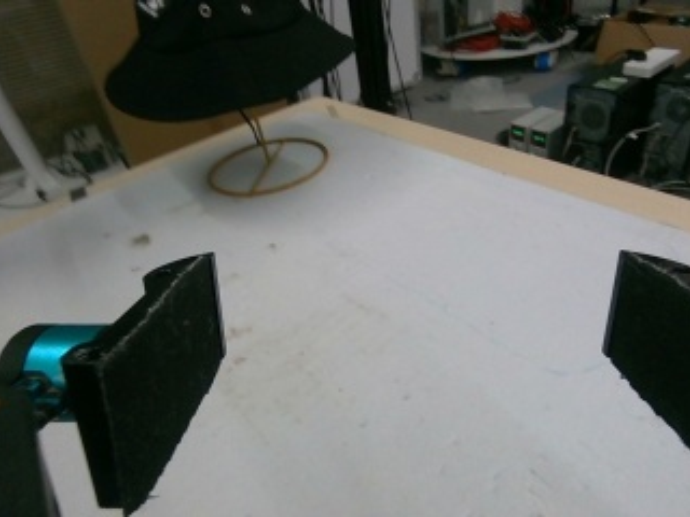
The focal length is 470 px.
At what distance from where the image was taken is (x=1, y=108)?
193.9cm

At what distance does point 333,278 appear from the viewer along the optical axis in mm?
407

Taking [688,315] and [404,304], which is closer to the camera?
[688,315]

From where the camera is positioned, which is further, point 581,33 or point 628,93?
point 581,33

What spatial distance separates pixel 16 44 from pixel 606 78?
2484 mm

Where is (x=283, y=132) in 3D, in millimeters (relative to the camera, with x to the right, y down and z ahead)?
(-92, -190, 709)

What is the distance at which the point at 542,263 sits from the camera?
1.251ft

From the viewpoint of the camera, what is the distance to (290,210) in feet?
1.690

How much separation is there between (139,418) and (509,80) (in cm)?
299.5

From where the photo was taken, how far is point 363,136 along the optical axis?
0.648 metres

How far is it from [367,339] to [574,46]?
331.2cm

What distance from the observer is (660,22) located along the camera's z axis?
220.8cm

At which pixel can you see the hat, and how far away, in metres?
[225, 50], 0.419 metres

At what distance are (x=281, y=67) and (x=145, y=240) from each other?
0.235m

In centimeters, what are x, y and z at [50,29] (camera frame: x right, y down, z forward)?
(-137.9, -107.8, 223.9)

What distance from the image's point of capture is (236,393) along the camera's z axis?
32.5 cm

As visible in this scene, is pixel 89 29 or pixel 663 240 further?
pixel 89 29

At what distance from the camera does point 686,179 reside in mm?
1566
